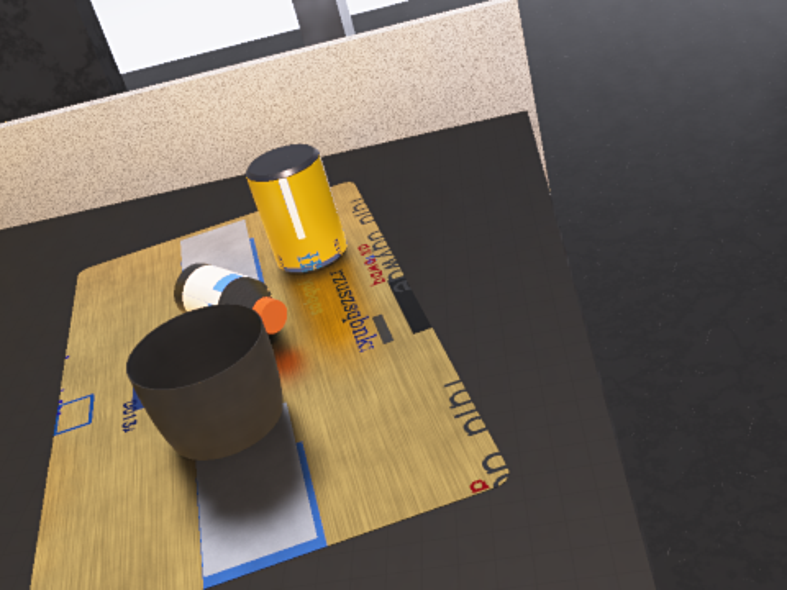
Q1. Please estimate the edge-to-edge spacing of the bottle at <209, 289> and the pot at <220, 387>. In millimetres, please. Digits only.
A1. 37

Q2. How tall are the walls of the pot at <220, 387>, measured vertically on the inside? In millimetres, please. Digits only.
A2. 73

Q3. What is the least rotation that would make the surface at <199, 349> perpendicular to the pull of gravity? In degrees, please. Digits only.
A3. 86

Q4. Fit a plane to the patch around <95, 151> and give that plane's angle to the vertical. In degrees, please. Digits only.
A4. 0

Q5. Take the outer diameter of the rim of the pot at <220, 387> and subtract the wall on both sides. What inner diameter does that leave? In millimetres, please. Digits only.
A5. 107

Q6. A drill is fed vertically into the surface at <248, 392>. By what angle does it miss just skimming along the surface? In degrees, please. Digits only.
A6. 3

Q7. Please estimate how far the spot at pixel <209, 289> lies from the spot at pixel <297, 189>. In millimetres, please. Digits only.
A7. 126

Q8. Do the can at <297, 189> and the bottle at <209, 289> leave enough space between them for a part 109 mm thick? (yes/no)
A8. No.

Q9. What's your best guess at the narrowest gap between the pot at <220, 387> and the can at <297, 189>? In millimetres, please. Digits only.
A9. 158

